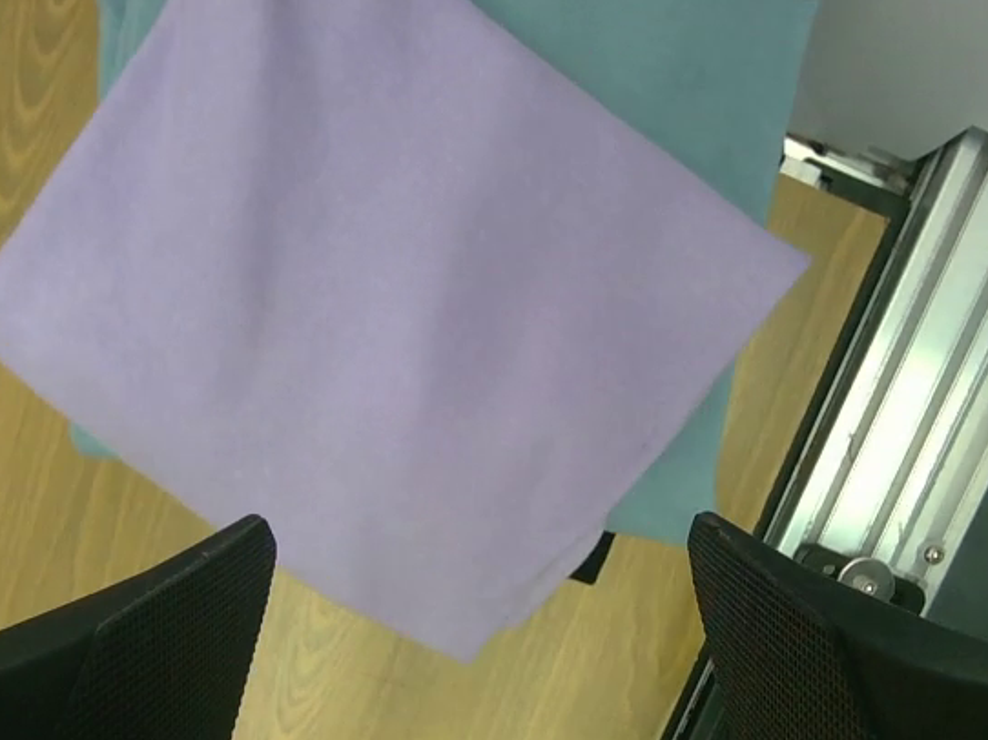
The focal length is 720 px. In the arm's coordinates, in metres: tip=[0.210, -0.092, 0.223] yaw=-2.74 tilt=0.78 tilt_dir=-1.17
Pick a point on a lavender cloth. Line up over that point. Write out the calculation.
Lavender cloth: at (349, 270)
Going straight down, the gripper lands at: (490, 459)
Gap right in the picture ≈ -0.051 m
Gap up in the picture ≈ 0.071 m
Picture right, in the arm's axes = (cos(yaw), sin(yaw)) = (cos(-2.74), sin(-2.74)) = (-0.920, -0.391)
Picture up, in the arm's axes = (-sin(yaw), cos(yaw)) = (0.391, -0.920)
Move = gap right × picture right + gap up × picture up = -0.051 × (-0.920, -0.391) + 0.071 × (0.391, -0.920) = (0.075, -0.045) m
Goal = tip + move = (0.210, -0.092) + (0.075, -0.045) = (0.285, -0.137) m
Distance to move = √(0.075² + (-0.045)²) = 0.087 m
Lined up before the move (within 0.02 m)? 0.087 ≥ 0.02, so no
